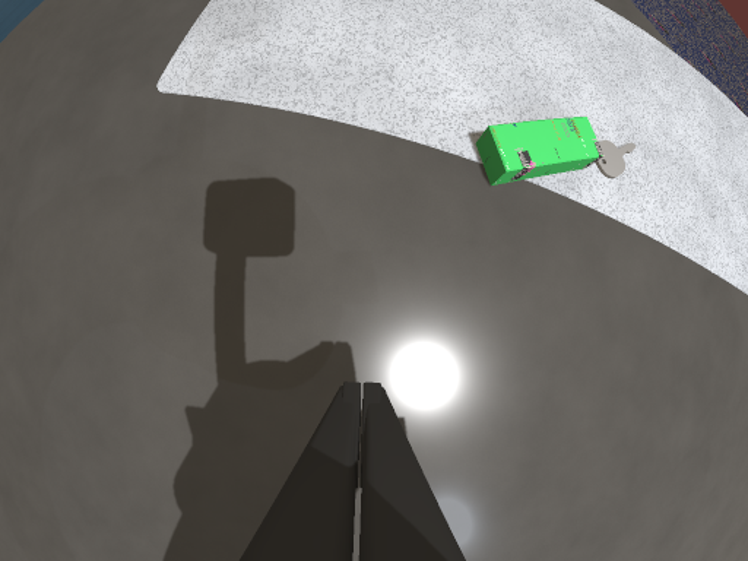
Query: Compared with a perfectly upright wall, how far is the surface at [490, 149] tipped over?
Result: approx. 1 deg
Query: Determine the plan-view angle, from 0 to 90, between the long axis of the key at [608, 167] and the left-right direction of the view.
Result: approx. 28 deg
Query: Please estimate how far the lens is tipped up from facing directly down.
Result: approx. 6 deg
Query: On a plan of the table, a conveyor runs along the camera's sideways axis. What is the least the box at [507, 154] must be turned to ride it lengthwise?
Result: approx. 15 deg
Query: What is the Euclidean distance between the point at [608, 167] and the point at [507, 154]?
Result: approx. 9 cm
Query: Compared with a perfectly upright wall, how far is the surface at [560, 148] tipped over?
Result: approx. 90 deg
